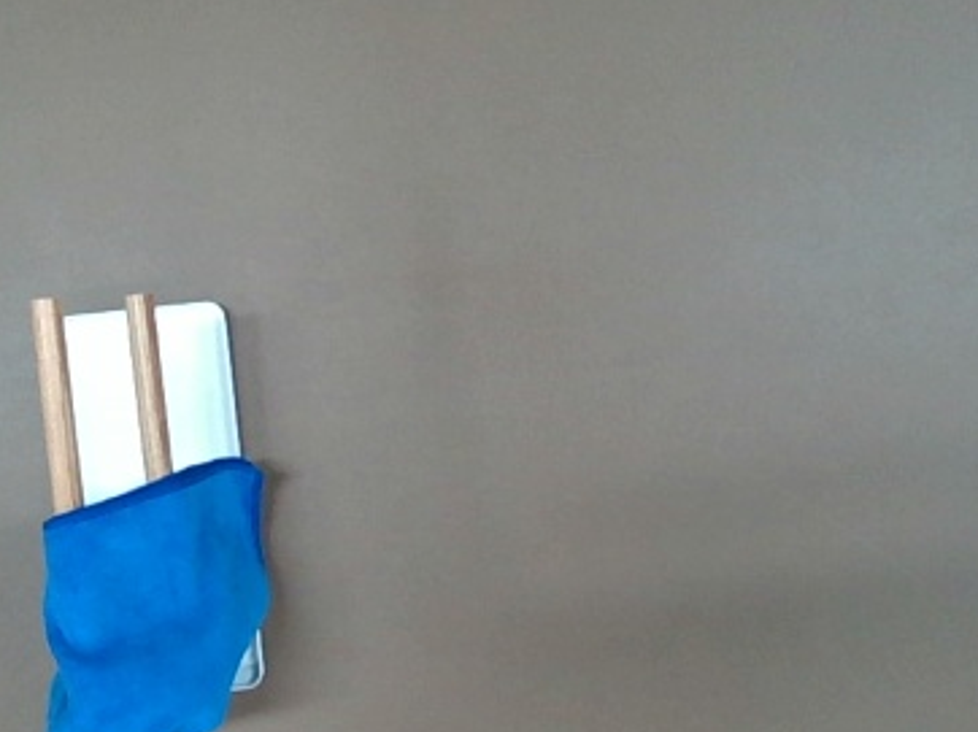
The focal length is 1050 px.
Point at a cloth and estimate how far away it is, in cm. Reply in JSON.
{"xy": [158, 573], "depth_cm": 55.6}
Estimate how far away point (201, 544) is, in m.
0.569
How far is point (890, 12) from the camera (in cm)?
63.2
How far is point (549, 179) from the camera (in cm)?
64.1
